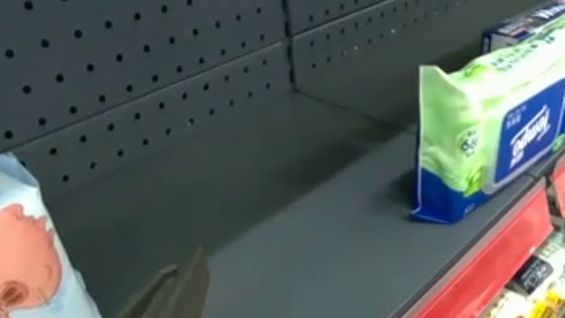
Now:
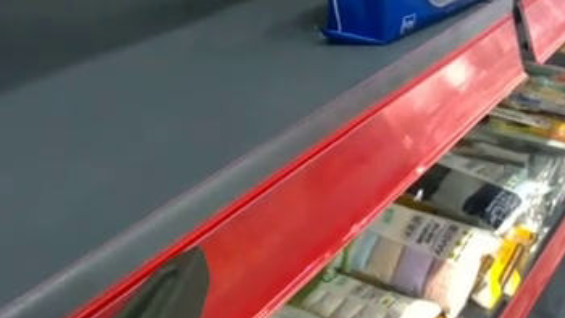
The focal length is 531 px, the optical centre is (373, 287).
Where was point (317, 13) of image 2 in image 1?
[406, 185]
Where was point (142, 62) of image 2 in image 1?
[288, 230]
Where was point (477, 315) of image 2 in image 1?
out of view
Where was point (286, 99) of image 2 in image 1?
[388, 284]
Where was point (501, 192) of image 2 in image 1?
[536, 261]
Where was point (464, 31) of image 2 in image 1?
[507, 215]
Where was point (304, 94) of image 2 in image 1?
[399, 279]
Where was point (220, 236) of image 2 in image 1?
out of view
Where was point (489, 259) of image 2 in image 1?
out of view
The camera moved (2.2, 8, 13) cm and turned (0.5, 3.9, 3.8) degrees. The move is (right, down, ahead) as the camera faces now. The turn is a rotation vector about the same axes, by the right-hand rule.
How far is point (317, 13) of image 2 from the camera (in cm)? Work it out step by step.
Match in image 1: (406, 185)
Lens distortion: small
With the camera's turn undone = (406, 185) rotated by (-0.5, -3.9, -3.8) degrees = (363, 189)
Shift in y = 189 - 13 = 176 px
Pixels from centre = 189 - 287 = -98 px
Depth = (focal length * move down - pixels from centre * move ahead) / shift = (531 * 8 - (-98) * 13) / 176 = (4248 - (-1274)) / 176 = 5522 / 176 = 31.4 cm
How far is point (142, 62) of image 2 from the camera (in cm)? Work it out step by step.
Match in image 1: (288, 230)
Lens distortion: small
With the camera's turn undone = (288, 230) rotated by (-0.5, -3.9, -3.8) degrees = (247, 241)
Shift in y = 241 - 62 = 179 px
Pixels from centre = 241 - 287 = -46 px
Depth = (focal length * move down - pixels from centre * move ahead) / shift = (531 * 8 - (-46) * 13) / 179 = (4248 - (-598)) / 179 = 4846 / 179 = 27.1 cm
